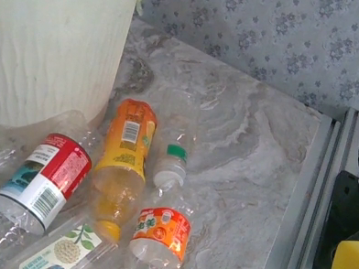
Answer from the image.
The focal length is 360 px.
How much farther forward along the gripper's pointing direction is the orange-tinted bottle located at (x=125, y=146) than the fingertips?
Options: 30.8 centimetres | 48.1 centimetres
30.8 centimetres

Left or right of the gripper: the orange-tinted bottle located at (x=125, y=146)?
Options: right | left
left

